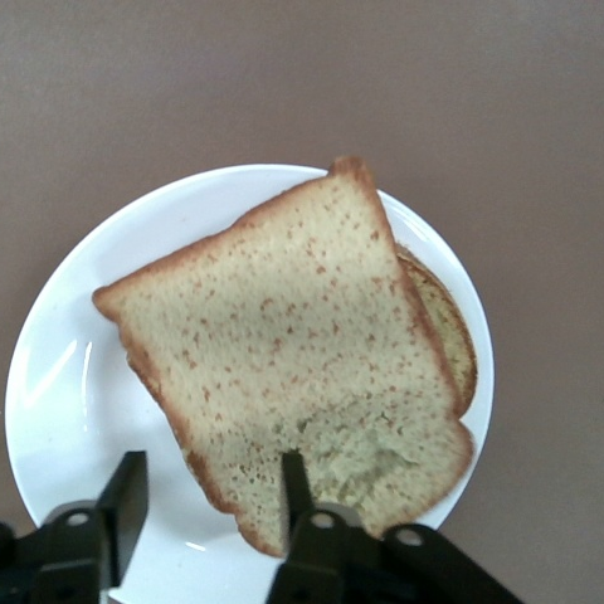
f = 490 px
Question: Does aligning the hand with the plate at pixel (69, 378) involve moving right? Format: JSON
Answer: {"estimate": false}

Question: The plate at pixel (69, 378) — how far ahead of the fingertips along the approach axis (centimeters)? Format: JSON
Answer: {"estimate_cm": 4.7}

